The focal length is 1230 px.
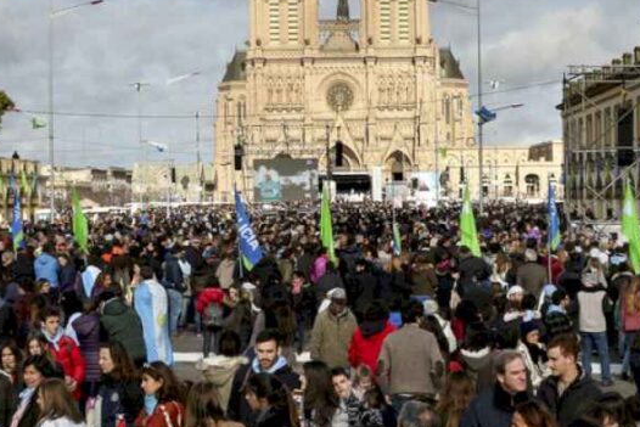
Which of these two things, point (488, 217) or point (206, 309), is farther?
point (488, 217)

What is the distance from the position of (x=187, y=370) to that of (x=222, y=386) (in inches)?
357

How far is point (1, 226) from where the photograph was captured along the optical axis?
54335 millimetres

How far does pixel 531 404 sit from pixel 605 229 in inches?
1141

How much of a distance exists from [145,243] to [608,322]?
12483mm

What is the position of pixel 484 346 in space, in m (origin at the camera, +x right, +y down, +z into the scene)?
(1.26, 1.01, 9.31)

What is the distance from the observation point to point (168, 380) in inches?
321

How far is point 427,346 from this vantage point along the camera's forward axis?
31.7 ft

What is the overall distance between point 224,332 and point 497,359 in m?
2.22

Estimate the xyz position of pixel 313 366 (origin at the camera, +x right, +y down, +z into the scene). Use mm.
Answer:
(-42, 1003, 8045)

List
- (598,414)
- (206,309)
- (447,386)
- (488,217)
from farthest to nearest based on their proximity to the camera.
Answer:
(488,217) > (206,309) > (447,386) > (598,414)

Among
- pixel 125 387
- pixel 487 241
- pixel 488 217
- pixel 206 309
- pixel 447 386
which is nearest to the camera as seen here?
pixel 447 386

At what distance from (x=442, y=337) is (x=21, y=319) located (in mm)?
6783

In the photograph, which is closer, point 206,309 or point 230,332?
point 230,332

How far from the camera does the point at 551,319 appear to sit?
35.7 feet

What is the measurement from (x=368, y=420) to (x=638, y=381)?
2.53m

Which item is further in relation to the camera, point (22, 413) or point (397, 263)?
point (397, 263)

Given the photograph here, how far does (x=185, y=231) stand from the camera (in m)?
36.4

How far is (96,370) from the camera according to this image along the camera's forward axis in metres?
12.4

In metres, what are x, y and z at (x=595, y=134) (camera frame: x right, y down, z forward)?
(13.56, -3.90, 59.64)

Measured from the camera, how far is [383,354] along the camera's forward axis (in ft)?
32.1

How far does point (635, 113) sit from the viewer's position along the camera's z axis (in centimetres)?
4403

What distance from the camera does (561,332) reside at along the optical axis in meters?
7.86
